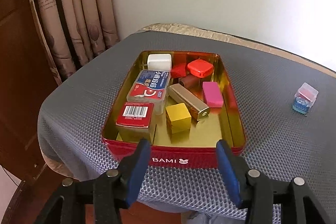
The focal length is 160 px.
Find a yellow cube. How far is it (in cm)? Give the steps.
Pixel: (178, 117)
Edge pixels: (175, 104), (182, 131)
Apparent span = √((182 - 175)² + (131 - 104)²) = 28 px
Real span ≈ 4.3 cm
Depth = focal length · real span / apparent span = 160 · 4.3 / 28 = 24.6 cm
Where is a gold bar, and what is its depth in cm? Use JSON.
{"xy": [188, 101], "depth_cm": 26.8}
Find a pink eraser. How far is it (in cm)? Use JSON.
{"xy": [212, 93], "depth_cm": 29.4}
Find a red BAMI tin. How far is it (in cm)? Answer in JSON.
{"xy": [175, 160], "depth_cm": 18.6}
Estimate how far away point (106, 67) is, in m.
0.386
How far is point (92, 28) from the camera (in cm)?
63.5
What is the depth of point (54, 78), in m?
0.632
